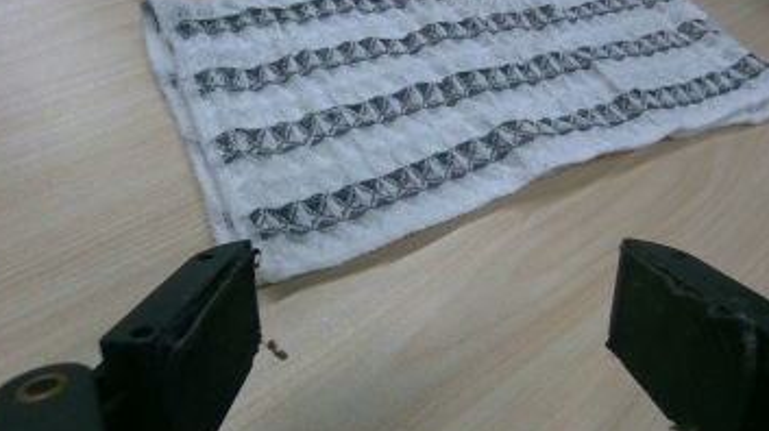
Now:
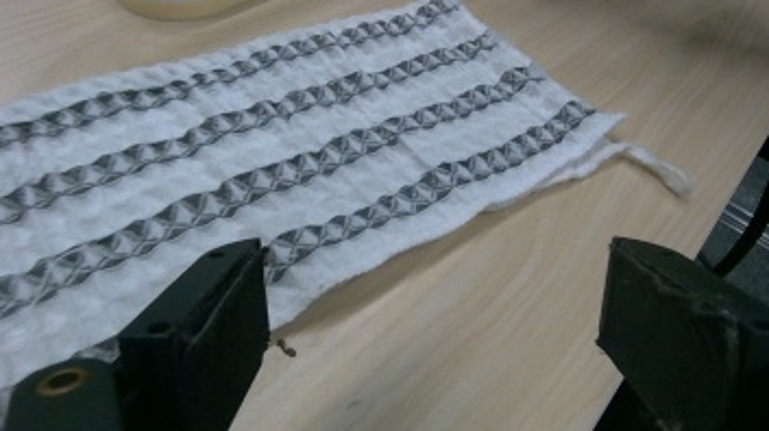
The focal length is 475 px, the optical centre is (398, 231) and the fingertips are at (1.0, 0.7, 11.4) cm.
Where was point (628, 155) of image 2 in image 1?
out of view
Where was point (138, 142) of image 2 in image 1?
[370, 36]
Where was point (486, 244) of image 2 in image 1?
[670, 164]
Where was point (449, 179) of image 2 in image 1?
[640, 103]
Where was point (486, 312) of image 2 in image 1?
[675, 217]
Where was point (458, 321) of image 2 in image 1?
[652, 219]
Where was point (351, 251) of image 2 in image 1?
[566, 144]
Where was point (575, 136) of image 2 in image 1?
[753, 84]
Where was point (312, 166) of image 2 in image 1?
[519, 76]
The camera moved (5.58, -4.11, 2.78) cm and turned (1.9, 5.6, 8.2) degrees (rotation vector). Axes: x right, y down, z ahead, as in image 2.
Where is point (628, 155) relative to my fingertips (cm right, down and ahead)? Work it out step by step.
Same point in image 1: out of view, so can't triangulate
Estimated depth ≈ 22.3 cm
Right of the camera = (x − centre x) × depth ÷ focal length = (628 − 398) × 22.3 ÷ 475 = 10.8 cm
Down from the camera = (y − centre y) × depth ÷ focal length = (155 − 231) × 22.3 ÷ 475 = -3.6 cm
Offset = (right, down, depth) − fingertips = (10.8, -3.6, 22.3) − (1.0, 0.7, 11.4) = (9.8, -4.3, 10.9) cm
Between the fingers? no
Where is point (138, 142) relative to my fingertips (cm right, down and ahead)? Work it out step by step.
Same point in image 1: (370, 36)
Lens distortion: small
Without the rotation = (370, 36) rotated by (-1.9, -5.6, -8.2) degrees = (297, 61)
Parallax in x = 297 − 138 = 159 px
Pixels from centre = 297 − 398 = -101 px
Depth = (focal length × move right − pixels from centre × move ahead) ÷ parallax = (475 × 5.58 − (-101) × 2.78) ÷ 159 = (2650.5 − (-280.78)) ÷ 159 = 2931.28 ÷ 159 = 18.4 cm
Right of the camera = (x − centre x) × depth ÷ focal length = (138 − 398) × 18.4 ÷ 475 = -10.1 cm
Down from the camera = (y − centre y) × depth ÷ focal length = (142 − 231) × 18.4 ÷ 475 = -3.4 cm
Offset = (right, down, depth) − fingertips = (-10.1, -3.4, 18.4) − (1.0, 0.7, 11.4) = (-11.1, -4.1, 7.0) cm
Between the fingers? no
